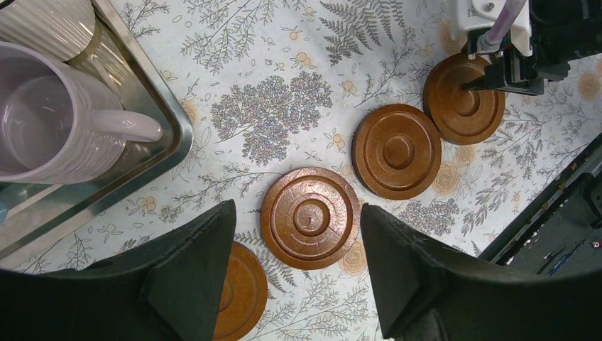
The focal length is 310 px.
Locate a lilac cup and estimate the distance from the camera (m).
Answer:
(42, 128), 0.272 m

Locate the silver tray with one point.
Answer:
(167, 142)

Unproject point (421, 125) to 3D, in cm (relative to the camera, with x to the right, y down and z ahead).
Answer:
(13.7, -5.6, 35.2)

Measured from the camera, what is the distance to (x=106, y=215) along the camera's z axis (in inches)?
11.42

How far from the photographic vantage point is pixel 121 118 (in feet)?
0.73

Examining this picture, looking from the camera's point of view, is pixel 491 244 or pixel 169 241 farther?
pixel 491 244

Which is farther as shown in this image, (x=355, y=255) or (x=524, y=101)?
(x=524, y=101)

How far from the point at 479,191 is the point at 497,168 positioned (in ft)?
0.13

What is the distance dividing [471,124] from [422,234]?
322mm

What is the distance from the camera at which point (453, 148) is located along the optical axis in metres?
0.37

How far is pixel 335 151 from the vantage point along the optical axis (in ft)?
1.11

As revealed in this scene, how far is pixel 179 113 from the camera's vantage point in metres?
0.29

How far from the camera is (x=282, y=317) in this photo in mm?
329

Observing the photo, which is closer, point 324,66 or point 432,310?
point 432,310

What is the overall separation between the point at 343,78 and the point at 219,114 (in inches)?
5.57

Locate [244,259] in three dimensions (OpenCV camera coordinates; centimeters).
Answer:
(-5.8, 8.6, 30.7)

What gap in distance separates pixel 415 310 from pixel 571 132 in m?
0.48

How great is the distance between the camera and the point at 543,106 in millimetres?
403

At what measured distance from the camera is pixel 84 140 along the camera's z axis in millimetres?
219
